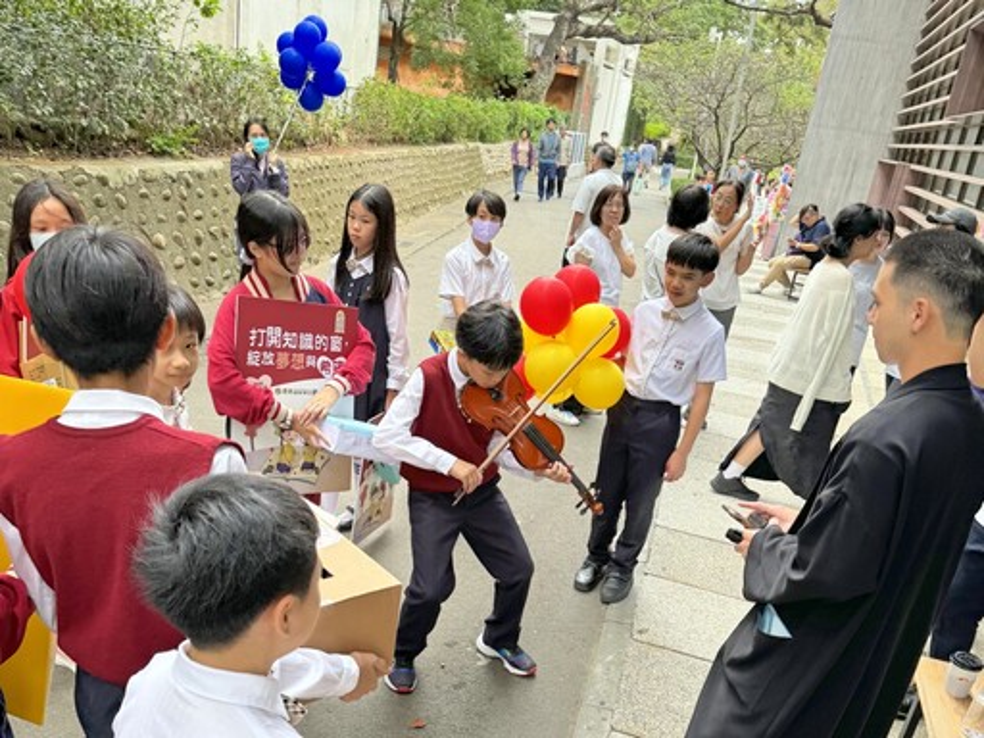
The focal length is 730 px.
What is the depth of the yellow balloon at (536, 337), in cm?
329.7
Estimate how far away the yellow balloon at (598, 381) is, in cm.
319.7
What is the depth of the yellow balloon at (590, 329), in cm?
319.4
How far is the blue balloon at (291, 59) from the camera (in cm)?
621.5
